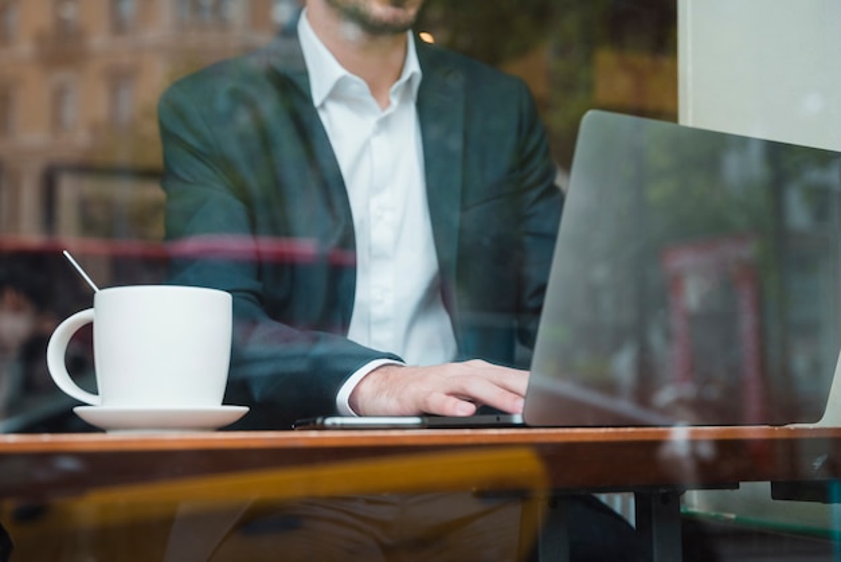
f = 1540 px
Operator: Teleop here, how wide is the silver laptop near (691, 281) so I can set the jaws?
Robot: About 10.1 inches.
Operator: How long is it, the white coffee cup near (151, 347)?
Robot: About 5.1 inches.
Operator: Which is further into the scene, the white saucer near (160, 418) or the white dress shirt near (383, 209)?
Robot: The white dress shirt.
